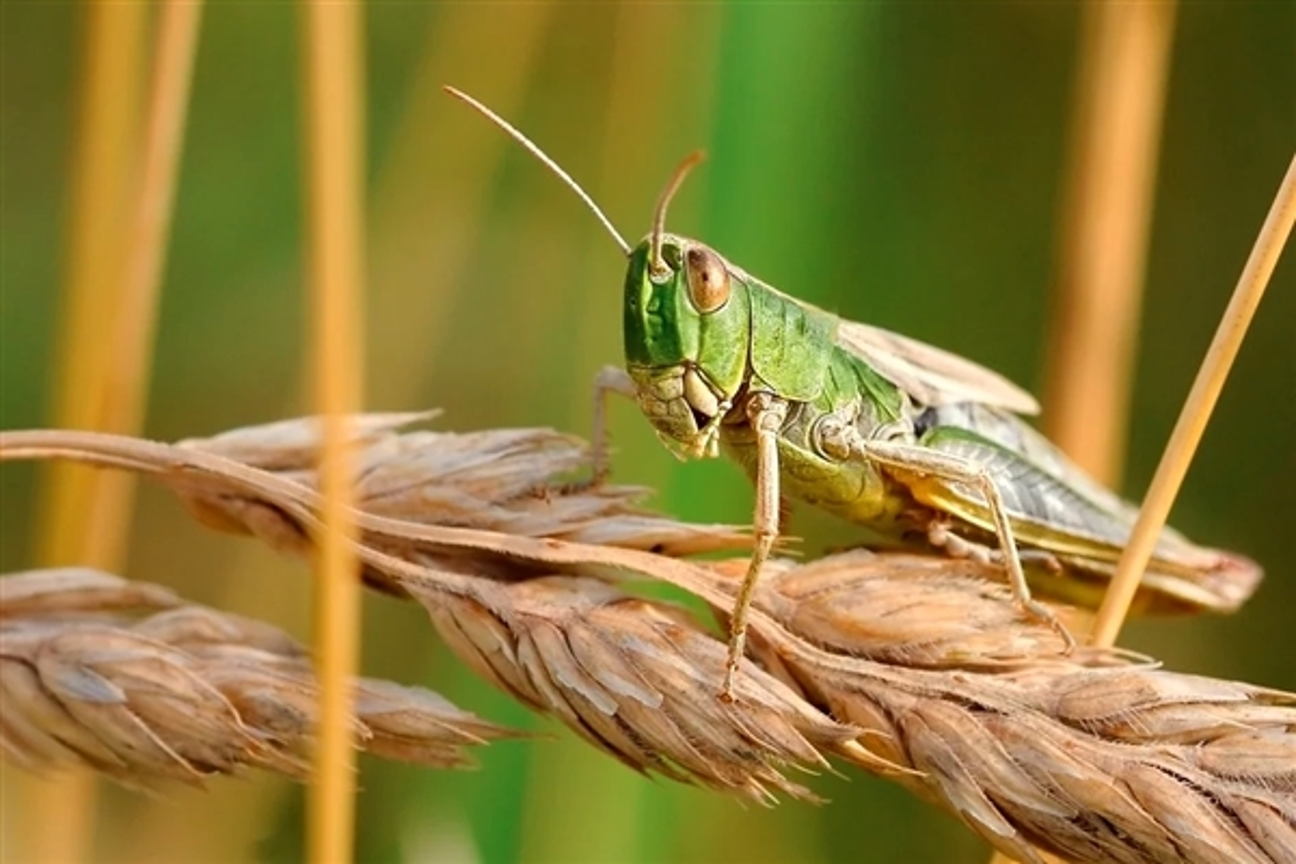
From the look of it, the green grasshopper at <869, 433> is 43 mm from the camera.
In camera coordinates, the spot at pixel <476, 469> has a depth of 36 mm.
In camera coordinates, the spot at pixel <482, 528> has a depth of 36 mm.
The spot at pixel <135, 711> lies at roughly 33 mm from the camera.
